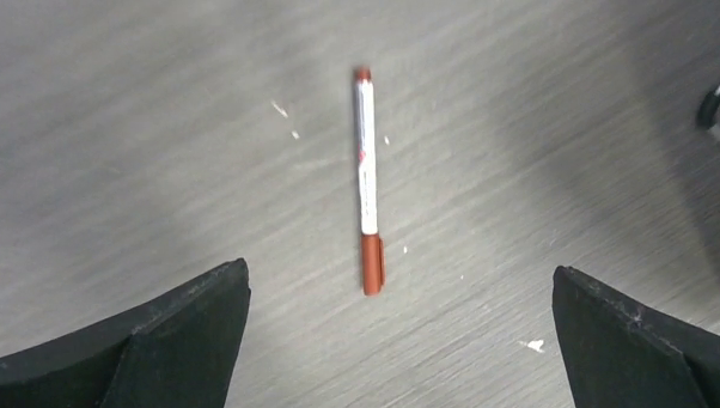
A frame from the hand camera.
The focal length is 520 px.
Q: depth from camera for the surface at <421, 361>
A: Around 14.4 in
Q: Give the 3D distance separating the marker at <368, 184> and the surface at <184, 62>.
A: Around 5.0 in
Q: Give the depth of the surface at <672, 267> relative to the camera.
A: Around 14.5 in
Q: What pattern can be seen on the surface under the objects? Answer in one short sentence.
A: It has a grey, wood-grain-like pattern of diagonal streaks.
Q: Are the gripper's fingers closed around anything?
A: No, they're open.
Q: Estimate depth: the marker at <368, 184>.
A: Around 13.0 in
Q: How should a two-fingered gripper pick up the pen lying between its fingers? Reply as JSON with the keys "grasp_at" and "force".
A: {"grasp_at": "across the middle of the barrel", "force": "gentle but firm"}
